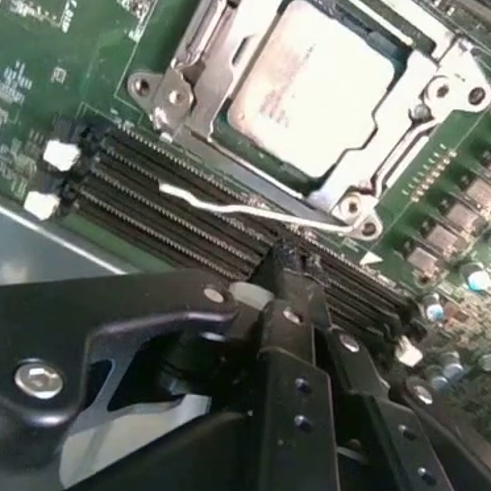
Operator: Any idea how wide the chip @ [316, 83] is? Answer in a sentence.
Robot: I'd estimate 4.3 cm.
